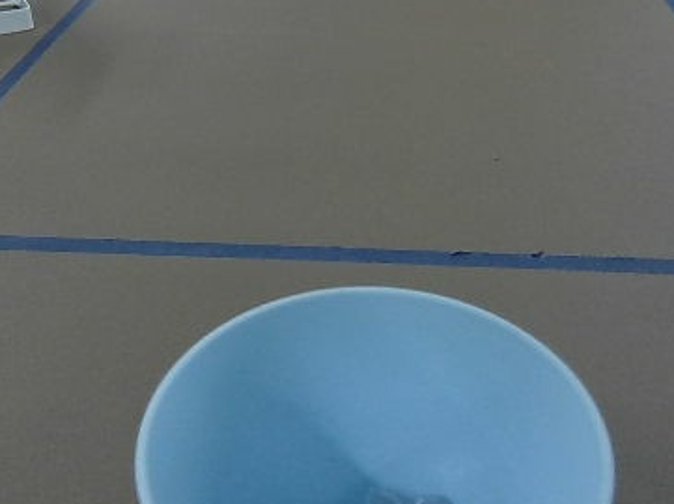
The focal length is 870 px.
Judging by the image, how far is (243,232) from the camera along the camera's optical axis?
1.149 ft

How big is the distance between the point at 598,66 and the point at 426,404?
36.4cm

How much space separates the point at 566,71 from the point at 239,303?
267 mm

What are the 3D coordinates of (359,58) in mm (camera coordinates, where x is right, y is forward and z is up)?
(13, 501, 112)

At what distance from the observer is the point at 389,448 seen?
190 mm

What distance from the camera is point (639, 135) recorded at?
1.386ft

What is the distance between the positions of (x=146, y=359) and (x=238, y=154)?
14.5 centimetres

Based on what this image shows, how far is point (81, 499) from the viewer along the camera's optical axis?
0.24 m

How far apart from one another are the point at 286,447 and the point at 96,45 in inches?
15.61

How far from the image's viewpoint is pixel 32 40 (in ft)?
1.73

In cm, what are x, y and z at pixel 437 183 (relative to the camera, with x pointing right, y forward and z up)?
(4.4, 38.3, 3.0)

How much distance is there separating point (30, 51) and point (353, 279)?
0.972 feet

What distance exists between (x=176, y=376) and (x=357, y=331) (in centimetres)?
4.0

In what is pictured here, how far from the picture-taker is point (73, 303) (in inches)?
12.27

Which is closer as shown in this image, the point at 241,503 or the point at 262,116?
the point at 241,503

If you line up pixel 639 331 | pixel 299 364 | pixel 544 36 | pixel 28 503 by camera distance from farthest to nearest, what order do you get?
pixel 544 36, pixel 639 331, pixel 28 503, pixel 299 364

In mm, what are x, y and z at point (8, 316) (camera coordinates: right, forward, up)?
(-116, 305, -23)

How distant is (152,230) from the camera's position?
13.83 inches

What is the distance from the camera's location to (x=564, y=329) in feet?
0.99

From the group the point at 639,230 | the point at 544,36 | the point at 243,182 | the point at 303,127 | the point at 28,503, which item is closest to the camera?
the point at 28,503

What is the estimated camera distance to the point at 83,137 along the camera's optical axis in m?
0.42

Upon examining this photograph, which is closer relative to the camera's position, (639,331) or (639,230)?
(639,331)

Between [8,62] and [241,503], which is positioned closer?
[241,503]
